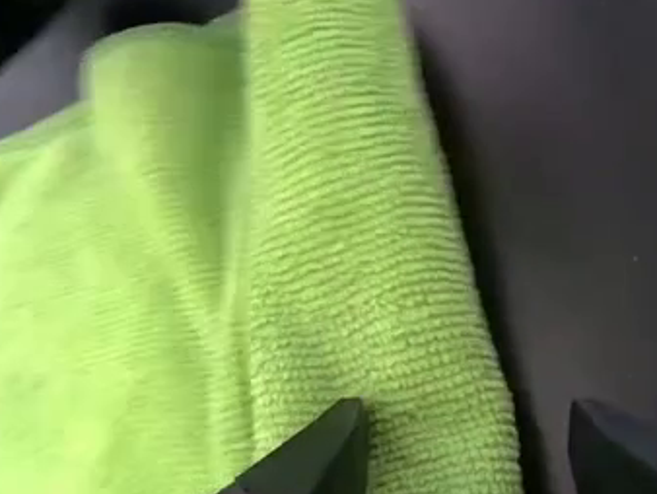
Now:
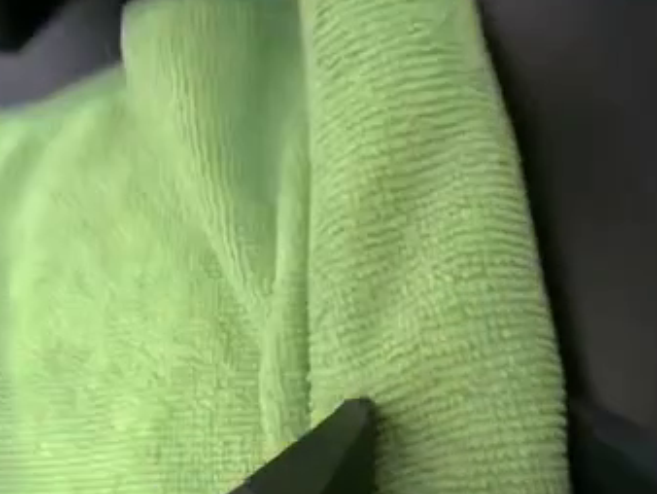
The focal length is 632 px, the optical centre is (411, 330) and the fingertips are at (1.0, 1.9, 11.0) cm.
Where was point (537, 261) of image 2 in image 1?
[474, 287]
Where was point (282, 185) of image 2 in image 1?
[235, 217]
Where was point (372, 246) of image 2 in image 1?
[313, 270]
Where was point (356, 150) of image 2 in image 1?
[297, 182]
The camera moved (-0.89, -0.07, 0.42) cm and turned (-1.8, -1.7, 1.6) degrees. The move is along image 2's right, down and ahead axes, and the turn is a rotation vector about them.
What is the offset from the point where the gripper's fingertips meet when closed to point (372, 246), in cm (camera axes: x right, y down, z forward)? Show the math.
Same point in image 1: (313, 270)
Lens distortion: small
With the camera's turn undone = (313, 270) rotated by (1.8, 1.7, -1.6) degrees = (330, 253)
Parallax in x = 330 - 372 = -42 px
Pixels from centre = 330 - 411 = -81 px
Depth = (focal length * move right - pixels from centre * move ahead) / parallax = (632 * (-0.89) - (-81) * 0.42) / (-42) = (-562.48 - (-34.02)) / (-42) = -528.46 / (-42) = 12.6 cm
Right of the camera = (x - centre x) * depth / focal length = (372 - 411) * 12.6 / 632 = -0.8 cm
Down from the camera = (y - centre y) * depth / focal length = (246 - 330) * 12.6 / 632 = -1.7 cm
Offset = (right, down, depth) - fingertips = (-0.8, -1.7, 12.6) - (1.0, 1.9, 11.0) = (-1.8, -3.6, 1.6) cm
Would the fingertips close on that exact spot? no
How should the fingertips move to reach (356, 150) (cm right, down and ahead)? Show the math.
Same point in image 1: (297, 182)
Lens distortion: small
With the camera's turn undone = (297, 182) rotated by (1.8, 1.7, -1.6) degrees = (311, 165)
Parallax in x = 311 - 356 = -45 px
Pixels from centre = 311 - 411 = -100 px
Depth = (focal length * move right - pixels from centre * move ahead) / parallax = (632 * (-0.89) - (-100) * 0.42) / (-45) = (-562.48 - (-42)) / (-45) = -520.48 / (-45) = 11.6 cm
Right of the camera = (x - centre x) * depth / focal length = (356 - 411) * 11.6 / 632 = -1.0 cm
Down from the camera = (y - centre y) * depth / focal length = (150 - 330) * 11.6 / 632 = -3.3 cm
Offset = (right, down, depth) - fingertips = (-1.0, -3.3, 11.6) - (1.0, 1.9, 11.0) = (-2.0, -5.2, 0.6) cm
Would the fingertips close on that exact spot? no
